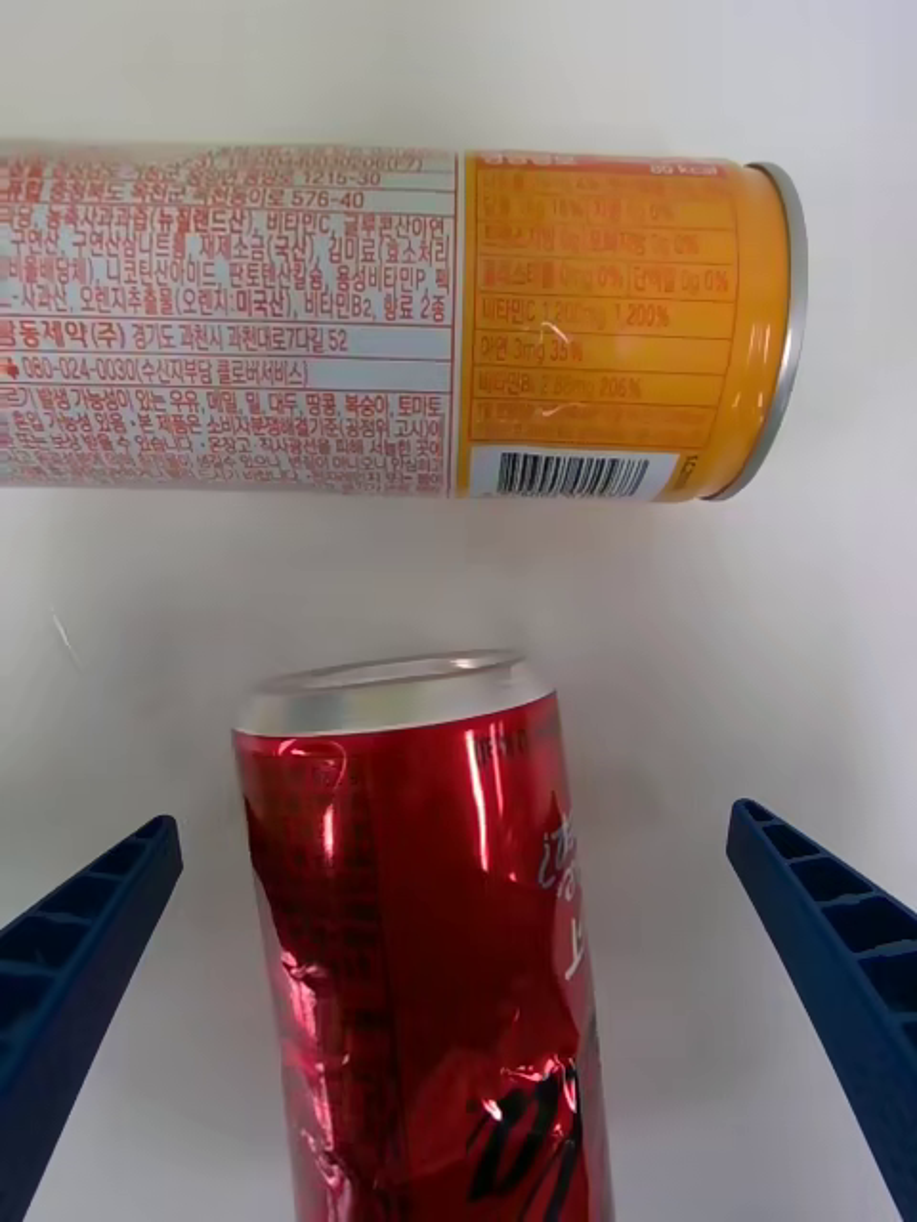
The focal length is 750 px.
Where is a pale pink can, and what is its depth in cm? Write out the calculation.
Location: (383, 327)
Edges: (396, 493), (404, 151)
Apparent size = √((404 − 396)² + (493 − 151)²) = 342 px
Actual size ≈ 4.7 cm
Depth = focal length × actual size ÷ apparent size = 750 × 4.7 ÷ 342 = 10.3 cm
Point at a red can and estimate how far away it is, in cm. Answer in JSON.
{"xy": [430, 936], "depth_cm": 10.0}
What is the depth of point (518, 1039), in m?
0.104
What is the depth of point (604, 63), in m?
0.150
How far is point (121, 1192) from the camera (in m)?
0.151
